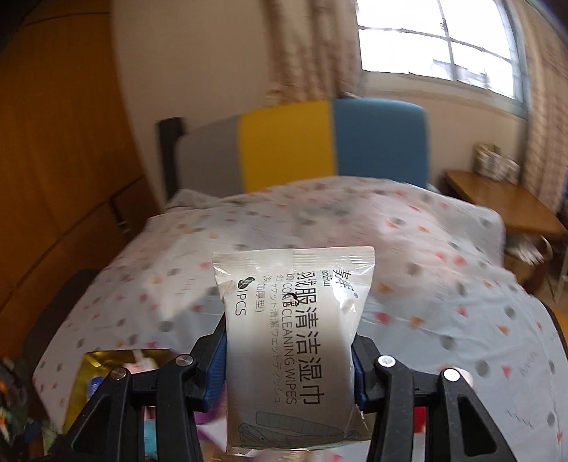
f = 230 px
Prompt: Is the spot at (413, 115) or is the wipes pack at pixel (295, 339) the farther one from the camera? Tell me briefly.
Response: Farther: the spot at (413, 115)

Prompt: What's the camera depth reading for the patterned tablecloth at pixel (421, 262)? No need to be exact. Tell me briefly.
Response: Roughly 42 centimeters.

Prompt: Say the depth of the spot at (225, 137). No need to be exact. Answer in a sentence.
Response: It's about 94 centimeters away.

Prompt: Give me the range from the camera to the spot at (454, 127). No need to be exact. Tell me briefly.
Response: 85 centimeters.

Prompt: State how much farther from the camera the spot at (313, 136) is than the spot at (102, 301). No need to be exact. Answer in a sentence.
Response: I'd say 29 centimeters.

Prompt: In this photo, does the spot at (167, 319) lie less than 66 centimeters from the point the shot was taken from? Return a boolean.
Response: true

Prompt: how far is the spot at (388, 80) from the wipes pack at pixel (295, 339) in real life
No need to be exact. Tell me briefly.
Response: Looks like 121 centimeters.

